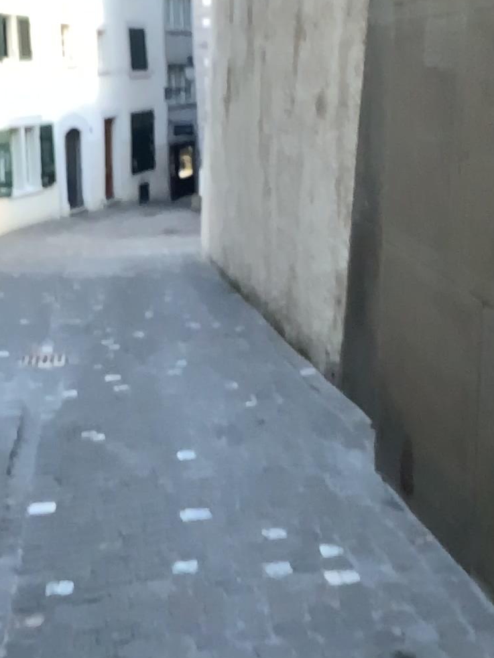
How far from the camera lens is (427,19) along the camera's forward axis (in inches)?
141

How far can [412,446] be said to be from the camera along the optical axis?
3.99 m

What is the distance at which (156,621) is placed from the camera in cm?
312

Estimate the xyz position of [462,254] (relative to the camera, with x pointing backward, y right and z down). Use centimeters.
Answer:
(-333, 66, -23)

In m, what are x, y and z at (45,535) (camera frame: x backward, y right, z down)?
(-3.83, -0.71, 0.73)

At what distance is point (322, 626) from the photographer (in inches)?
120

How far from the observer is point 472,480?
131 inches

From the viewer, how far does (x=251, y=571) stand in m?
3.45

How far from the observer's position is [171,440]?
4901 millimetres

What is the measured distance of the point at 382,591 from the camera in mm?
3281

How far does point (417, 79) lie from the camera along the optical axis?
3723mm
